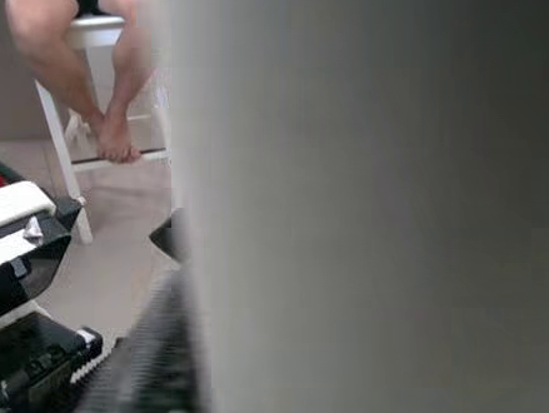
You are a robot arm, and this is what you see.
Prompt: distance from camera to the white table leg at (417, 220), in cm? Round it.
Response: 5 cm

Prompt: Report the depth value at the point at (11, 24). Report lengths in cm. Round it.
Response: 101 cm

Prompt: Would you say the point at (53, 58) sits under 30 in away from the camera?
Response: no

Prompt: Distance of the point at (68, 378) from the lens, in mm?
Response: 183 mm

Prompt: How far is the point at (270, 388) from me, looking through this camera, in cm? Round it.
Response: 6 cm

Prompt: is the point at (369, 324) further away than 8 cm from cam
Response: no

